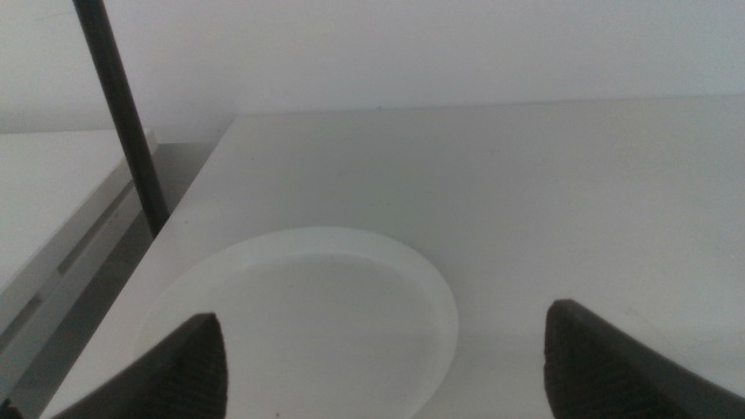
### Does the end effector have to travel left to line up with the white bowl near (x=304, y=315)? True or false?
True

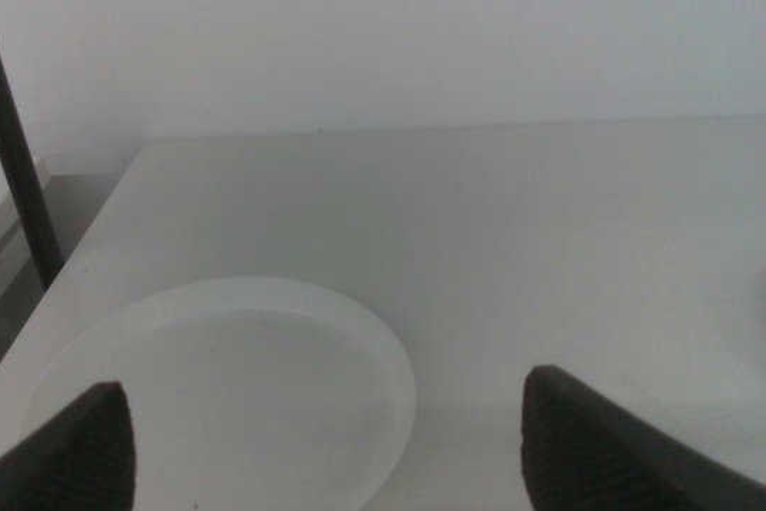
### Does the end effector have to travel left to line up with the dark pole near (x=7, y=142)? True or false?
True

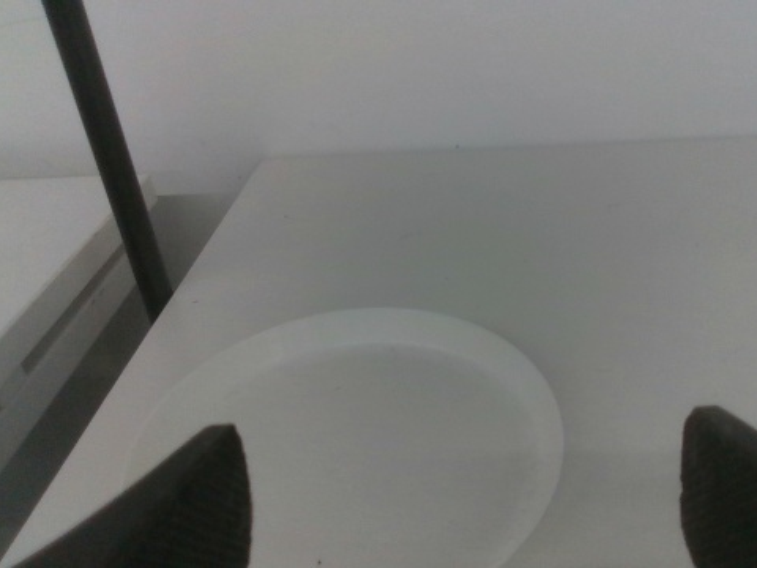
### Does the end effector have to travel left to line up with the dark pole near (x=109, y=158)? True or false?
True

